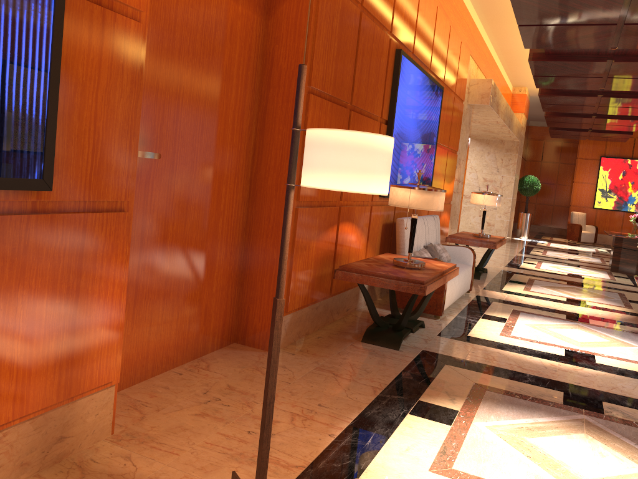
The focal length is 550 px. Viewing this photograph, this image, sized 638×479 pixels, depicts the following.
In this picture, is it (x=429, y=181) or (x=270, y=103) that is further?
(x=429, y=181)

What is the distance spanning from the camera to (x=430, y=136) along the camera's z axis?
6.90m

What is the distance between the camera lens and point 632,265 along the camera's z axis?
34.5 ft

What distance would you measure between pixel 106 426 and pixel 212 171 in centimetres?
164

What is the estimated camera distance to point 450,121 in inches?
319

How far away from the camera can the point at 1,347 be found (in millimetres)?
1920

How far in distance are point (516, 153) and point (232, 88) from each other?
12.7 meters

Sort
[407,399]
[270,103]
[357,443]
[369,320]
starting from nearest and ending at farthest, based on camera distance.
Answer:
[357,443], [407,399], [270,103], [369,320]

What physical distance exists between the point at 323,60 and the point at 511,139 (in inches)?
461

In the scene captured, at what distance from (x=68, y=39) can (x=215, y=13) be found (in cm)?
151

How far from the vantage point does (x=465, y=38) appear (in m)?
8.39

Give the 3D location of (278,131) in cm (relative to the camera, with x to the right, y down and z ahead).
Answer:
(-28, -60, 386)

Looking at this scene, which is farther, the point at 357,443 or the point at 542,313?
the point at 542,313

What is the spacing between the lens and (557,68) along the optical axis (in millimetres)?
8439

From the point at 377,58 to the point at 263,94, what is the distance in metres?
1.50

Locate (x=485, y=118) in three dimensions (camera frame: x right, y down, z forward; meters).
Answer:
(3.30, -1.96, 10.98)

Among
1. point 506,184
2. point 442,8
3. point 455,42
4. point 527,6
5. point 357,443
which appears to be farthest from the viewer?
point 506,184

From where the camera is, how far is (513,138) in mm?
14099

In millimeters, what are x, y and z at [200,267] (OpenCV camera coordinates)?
(-763, 320, 3550)

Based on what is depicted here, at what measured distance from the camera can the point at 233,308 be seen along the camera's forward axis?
3977 mm

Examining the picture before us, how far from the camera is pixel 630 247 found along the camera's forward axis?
1061 centimetres

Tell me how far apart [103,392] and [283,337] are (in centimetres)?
173

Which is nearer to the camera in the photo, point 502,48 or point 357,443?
point 357,443
